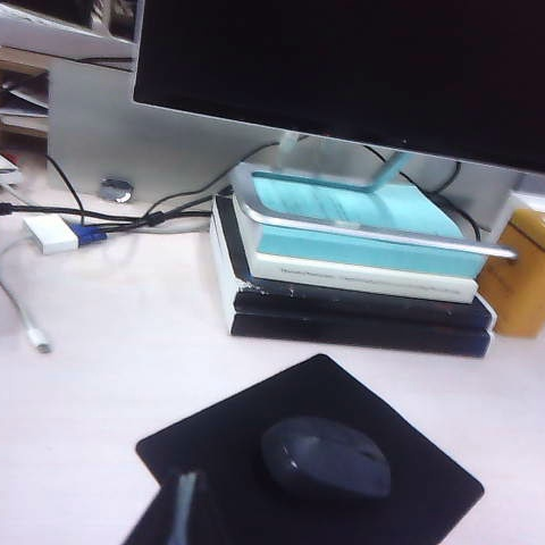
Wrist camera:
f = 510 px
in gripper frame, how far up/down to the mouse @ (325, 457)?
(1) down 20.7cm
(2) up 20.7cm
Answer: 1
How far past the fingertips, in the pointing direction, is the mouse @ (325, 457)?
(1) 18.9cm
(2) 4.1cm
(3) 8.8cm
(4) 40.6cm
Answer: 1
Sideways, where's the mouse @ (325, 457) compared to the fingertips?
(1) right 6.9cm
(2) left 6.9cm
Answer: 1
